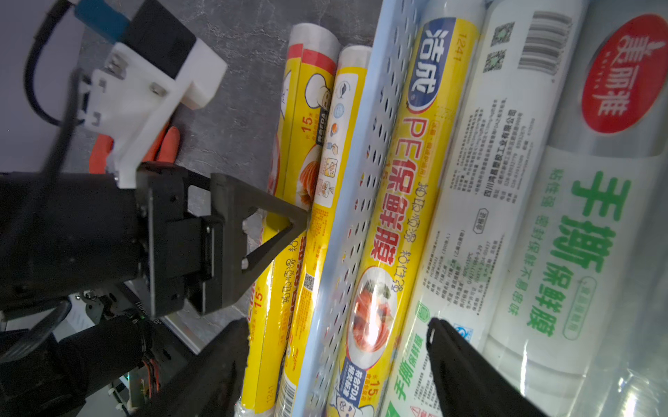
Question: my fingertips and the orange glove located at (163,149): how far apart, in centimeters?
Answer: ~28 cm

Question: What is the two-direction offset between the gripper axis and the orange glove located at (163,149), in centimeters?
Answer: 20 cm left / 2 cm up

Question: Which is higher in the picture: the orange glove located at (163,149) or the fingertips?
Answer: the orange glove located at (163,149)

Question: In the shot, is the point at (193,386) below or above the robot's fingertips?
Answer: below

